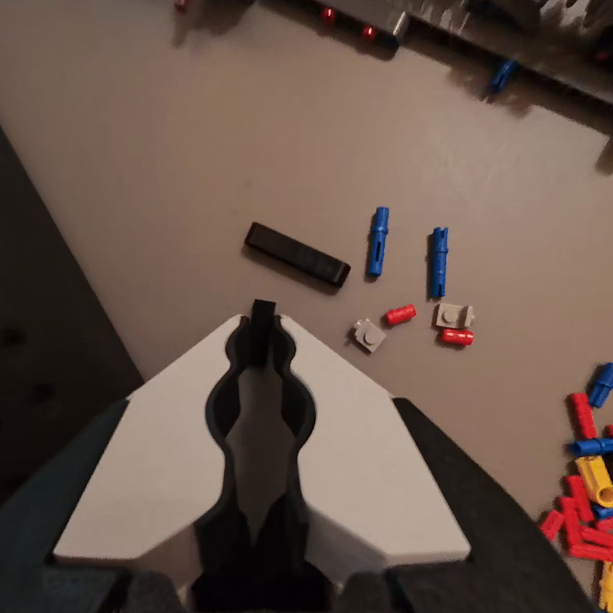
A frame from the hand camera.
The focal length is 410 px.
Would the spot at (x=433, y=92) be more than 0.12 meters from the camera in this shot? Write 1 for yes and 0 for no.

1

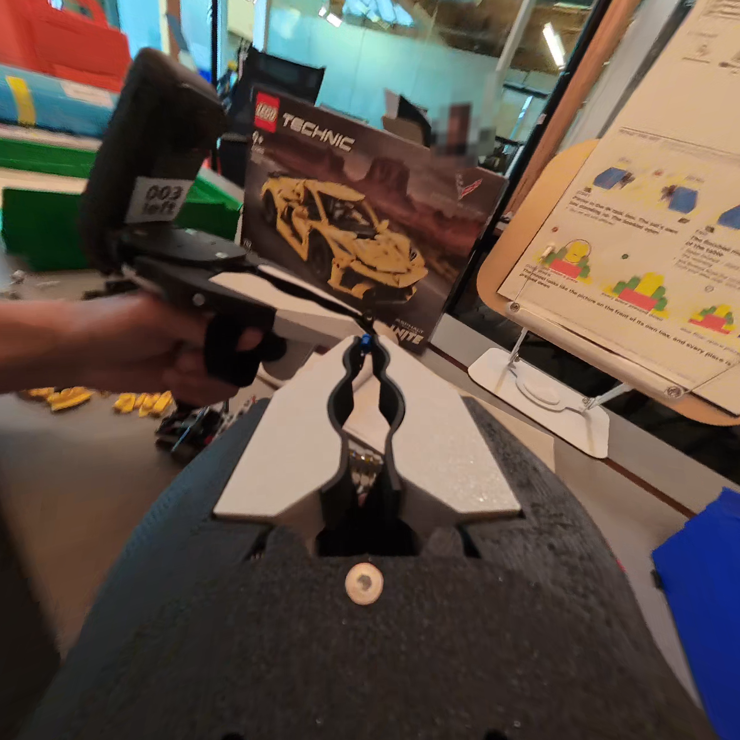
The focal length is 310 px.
Would the spot at (x=126, y=20) be more than 10 meters from the camera in this shot? Write 1 for yes and 0 for no.

0

